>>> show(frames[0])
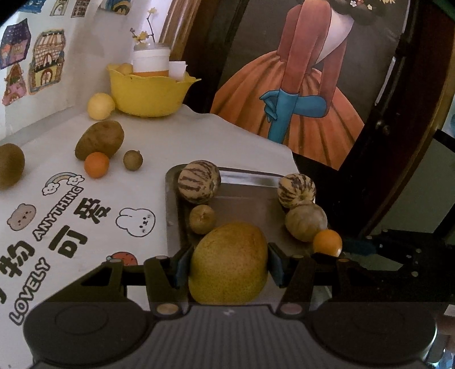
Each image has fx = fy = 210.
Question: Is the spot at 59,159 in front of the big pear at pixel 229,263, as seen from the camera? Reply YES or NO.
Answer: NO

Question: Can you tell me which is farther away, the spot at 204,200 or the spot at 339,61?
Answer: The spot at 339,61

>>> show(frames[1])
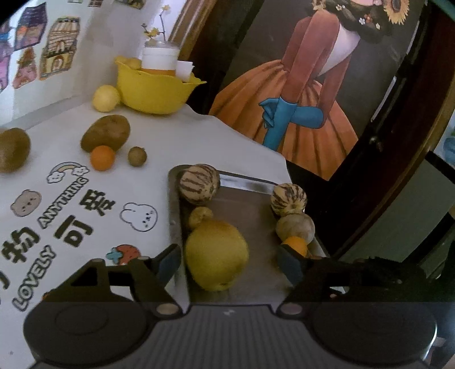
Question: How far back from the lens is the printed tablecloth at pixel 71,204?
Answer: 17.4 cm

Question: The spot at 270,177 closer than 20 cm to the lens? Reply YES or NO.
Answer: NO

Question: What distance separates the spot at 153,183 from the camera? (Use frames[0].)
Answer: 25.1 cm

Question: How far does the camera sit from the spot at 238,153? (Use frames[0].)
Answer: 40.4 cm

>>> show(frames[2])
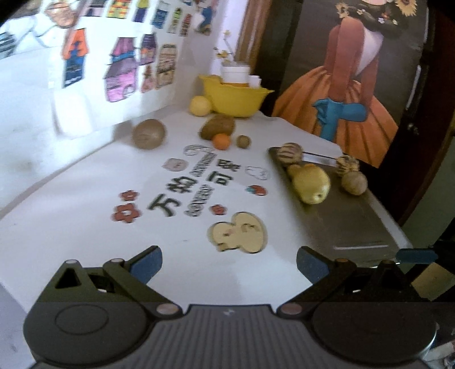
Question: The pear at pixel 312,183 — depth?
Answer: 27.6 cm

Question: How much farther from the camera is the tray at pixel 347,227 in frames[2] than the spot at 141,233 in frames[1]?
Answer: 8.3 cm

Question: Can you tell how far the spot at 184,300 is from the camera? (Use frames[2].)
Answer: 15.3 cm

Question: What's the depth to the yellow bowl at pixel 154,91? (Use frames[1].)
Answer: 36.1 cm

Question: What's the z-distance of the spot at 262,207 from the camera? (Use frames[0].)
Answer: 28.0 cm

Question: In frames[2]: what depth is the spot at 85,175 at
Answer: 24.1 cm

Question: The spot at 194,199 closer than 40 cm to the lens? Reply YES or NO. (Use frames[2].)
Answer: YES

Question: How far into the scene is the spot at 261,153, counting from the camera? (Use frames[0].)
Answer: 44.2 cm

